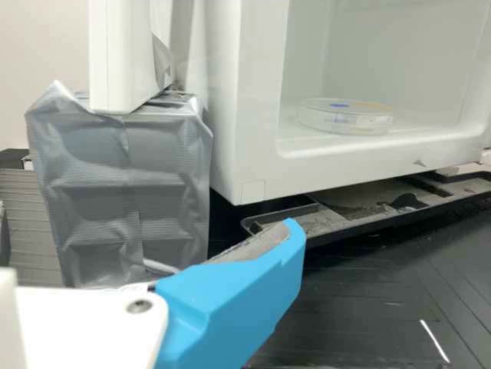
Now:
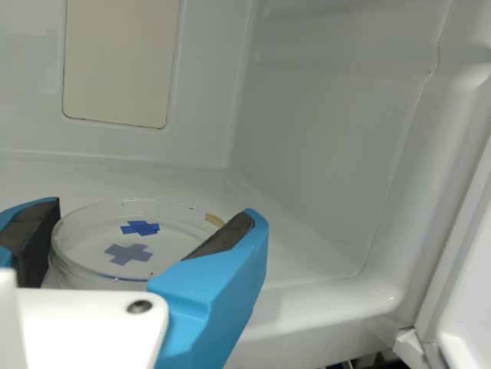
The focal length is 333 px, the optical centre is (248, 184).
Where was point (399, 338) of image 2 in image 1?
[483, 154]
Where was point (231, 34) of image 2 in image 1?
out of view
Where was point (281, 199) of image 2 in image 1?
[380, 100]
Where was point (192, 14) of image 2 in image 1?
out of view
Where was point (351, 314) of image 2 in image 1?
[462, 136]
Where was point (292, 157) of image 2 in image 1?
[388, 69]
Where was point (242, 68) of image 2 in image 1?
[329, 14]
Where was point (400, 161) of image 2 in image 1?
[478, 49]
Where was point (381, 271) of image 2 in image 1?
[471, 117]
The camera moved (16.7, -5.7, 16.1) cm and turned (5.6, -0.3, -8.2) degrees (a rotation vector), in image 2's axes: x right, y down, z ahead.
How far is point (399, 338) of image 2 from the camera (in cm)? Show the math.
Match in image 1: (483, 154)
Lens distortion: small
Without the rotation = (483, 154) rotated by (-5.6, 0.3, 8.2) degrees = (485, 221)
Disparity in y = 221 - 338 = -117 px
Pixels from centre = 221 - 184 = 37 px
Depth = (focal length · move down - pixels from centre · move ahead) / disparity = (333 · (-5.7) - 37 · 16.1) / (-117) = (-1898.1 - 595.7) / (-117) = -2493.8 / (-117) = 21.3 cm
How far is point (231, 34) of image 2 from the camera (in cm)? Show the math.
Match in image 1: out of view, so can't triangulate
Depth by eye ≈ 37.1 cm
